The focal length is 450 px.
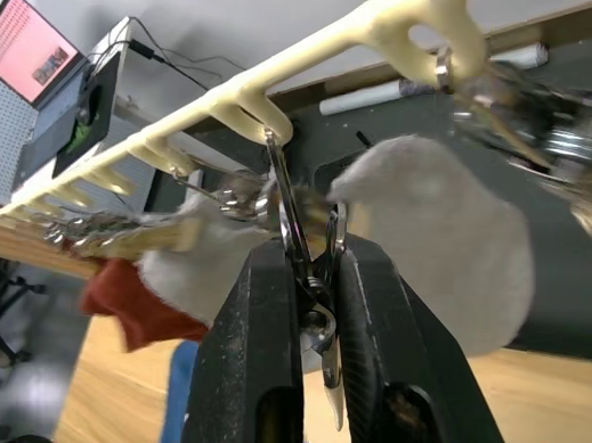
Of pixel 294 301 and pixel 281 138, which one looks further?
pixel 281 138

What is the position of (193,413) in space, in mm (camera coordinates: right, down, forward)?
(-14, 26, 61)

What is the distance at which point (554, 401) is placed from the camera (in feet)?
0.899

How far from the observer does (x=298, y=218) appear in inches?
3.86

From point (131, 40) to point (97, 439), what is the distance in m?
0.874

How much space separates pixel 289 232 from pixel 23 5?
1.302 metres

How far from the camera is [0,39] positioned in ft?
3.754

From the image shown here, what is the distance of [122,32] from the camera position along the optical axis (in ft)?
3.413

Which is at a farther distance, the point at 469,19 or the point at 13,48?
the point at 13,48

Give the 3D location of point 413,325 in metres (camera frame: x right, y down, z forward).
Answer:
(0.018, 0.016, 0.070)

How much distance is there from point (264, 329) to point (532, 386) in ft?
0.898

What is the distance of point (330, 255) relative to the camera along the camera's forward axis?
0.300ft

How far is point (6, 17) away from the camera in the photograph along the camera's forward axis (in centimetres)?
108.9

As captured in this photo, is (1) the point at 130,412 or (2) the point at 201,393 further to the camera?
(1) the point at 130,412

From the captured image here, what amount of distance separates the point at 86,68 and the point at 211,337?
50.00 inches

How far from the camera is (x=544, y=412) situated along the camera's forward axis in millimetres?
276

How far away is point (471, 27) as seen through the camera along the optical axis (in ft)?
0.261

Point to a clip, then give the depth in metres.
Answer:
(302, 236), 0.094 metres
